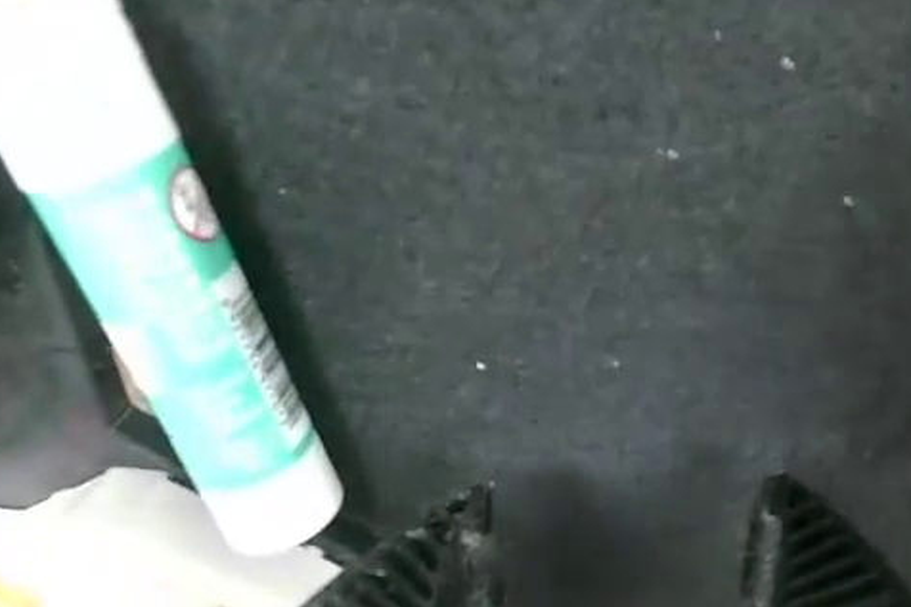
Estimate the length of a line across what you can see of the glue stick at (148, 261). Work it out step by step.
Physical size ≈ 1.9 cm
Edge pixels: (83, 293), (219, 228)
Size in the image = √((219 − 83)² + (293 − 228)²) = 151 px
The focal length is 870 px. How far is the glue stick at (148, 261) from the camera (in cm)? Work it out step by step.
Distance = focal length × physical size ÷ size in the image = 870 × 1.9 ÷ 151 = 10.9 cm
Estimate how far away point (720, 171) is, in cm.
11.3
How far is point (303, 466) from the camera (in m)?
0.133
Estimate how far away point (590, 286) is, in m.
0.123
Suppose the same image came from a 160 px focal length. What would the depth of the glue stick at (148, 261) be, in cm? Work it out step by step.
Distance = focal length × physical size ÷ size in the image = 160 × 1.9 ÷ 151 = 2.0 cm
